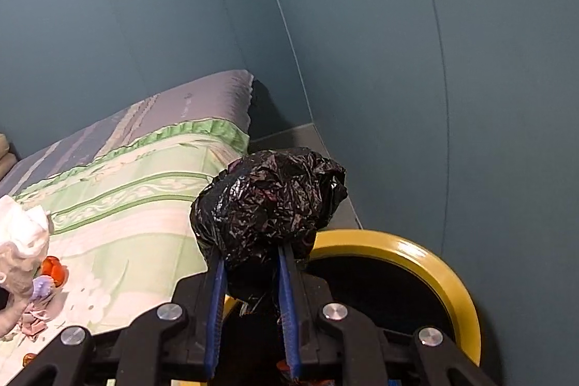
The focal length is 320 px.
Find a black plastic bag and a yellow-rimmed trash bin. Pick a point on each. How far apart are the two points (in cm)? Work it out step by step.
Black plastic bag: at (271, 198), depth ≈ 11.4 cm
Yellow-rimmed trash bin: at (386, 276), depth ≈ 31.1 cm
Gap in the image plane ≈ 17.4 cm
Depth gap = 31.1 - 11.4 = 19.7 cm
Total distance = √(gap in the image plane² + depth gap²) = √(17.4² + 19.7²) = 26.3 cm
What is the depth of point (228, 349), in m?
0.31
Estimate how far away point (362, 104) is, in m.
0.64
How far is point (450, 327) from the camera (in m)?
0.22
